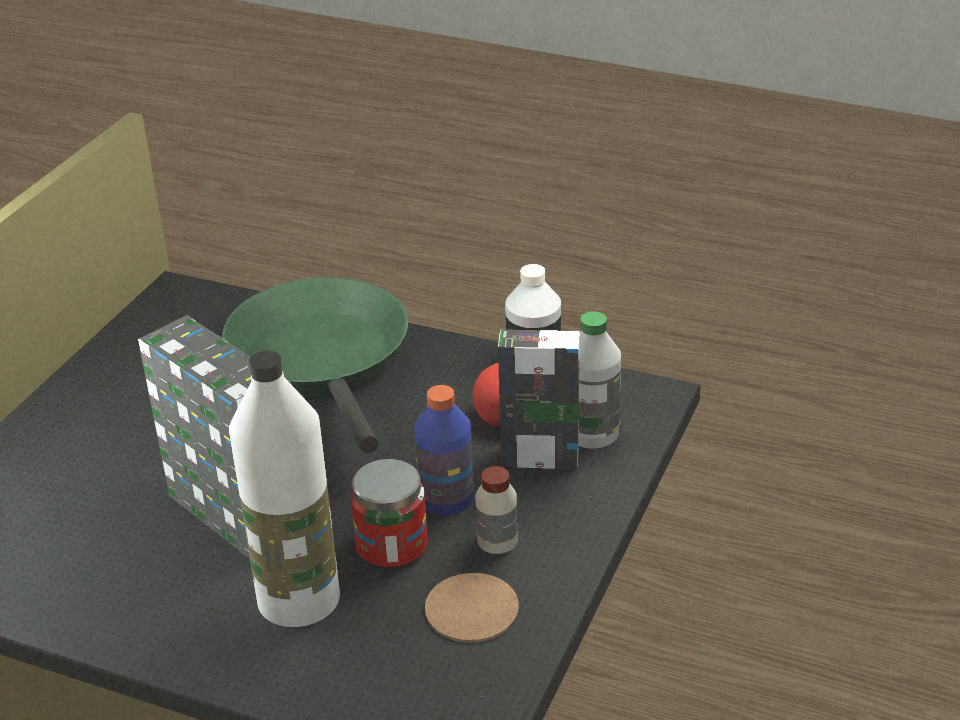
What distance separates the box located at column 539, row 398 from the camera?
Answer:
170 centimeters
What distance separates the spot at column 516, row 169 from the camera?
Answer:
432 centimeters
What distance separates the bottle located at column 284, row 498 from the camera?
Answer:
146 centimeters
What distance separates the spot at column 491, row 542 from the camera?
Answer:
164 centimeters
